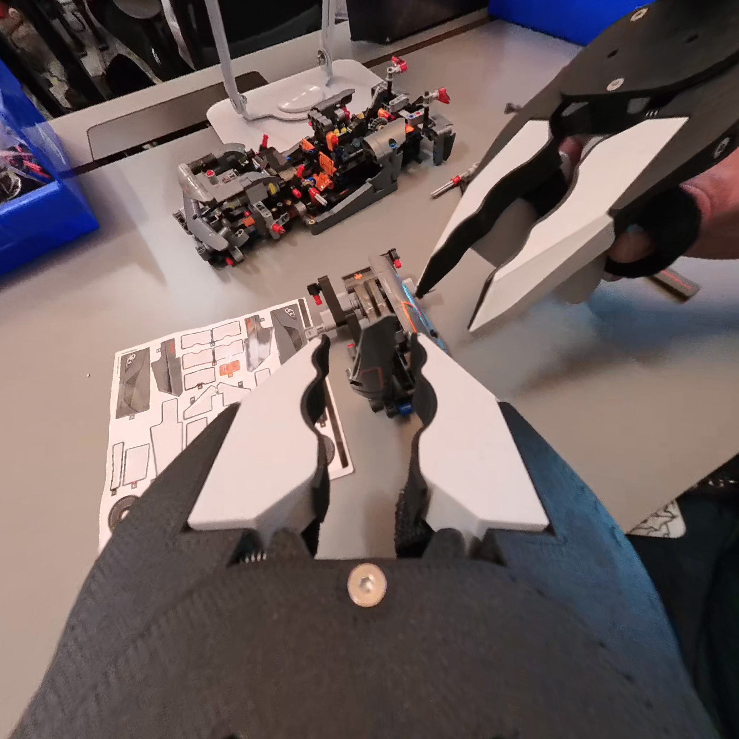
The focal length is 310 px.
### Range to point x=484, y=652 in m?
The camera is 0.042 meters from point x=484, y=652.

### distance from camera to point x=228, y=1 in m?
Roughly 0.846 meters from the viewpoint.

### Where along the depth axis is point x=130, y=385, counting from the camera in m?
Close to 0.238 meters.

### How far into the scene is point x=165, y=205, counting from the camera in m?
Depth: 0.336 meters.

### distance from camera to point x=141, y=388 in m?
Somewhere near 0.236 meters.

